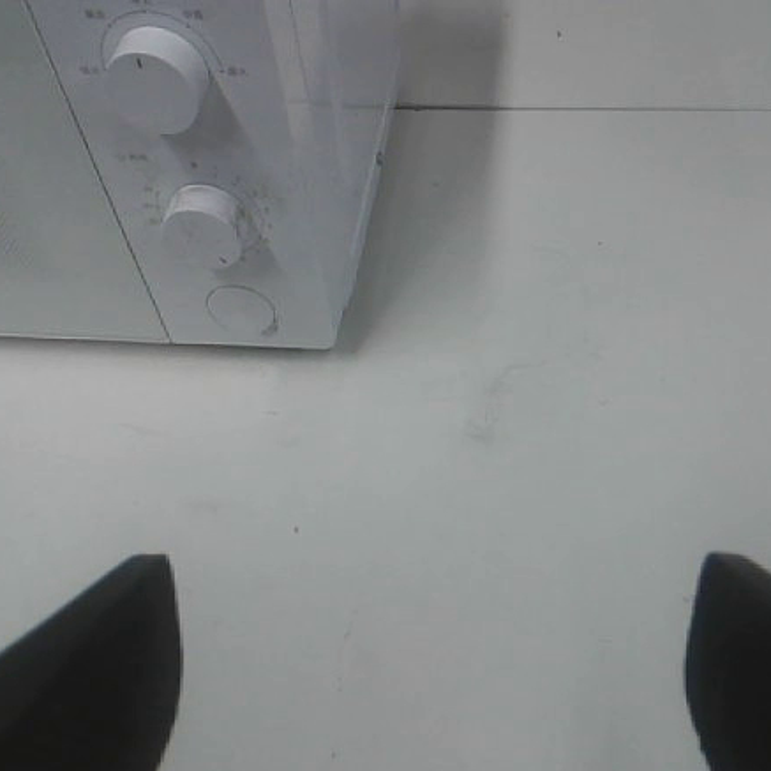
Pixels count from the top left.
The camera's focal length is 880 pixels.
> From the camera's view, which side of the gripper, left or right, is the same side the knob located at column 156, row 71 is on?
left
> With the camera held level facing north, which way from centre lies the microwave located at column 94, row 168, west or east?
west
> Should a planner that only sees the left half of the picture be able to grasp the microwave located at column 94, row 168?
yes
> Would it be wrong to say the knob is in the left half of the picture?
no
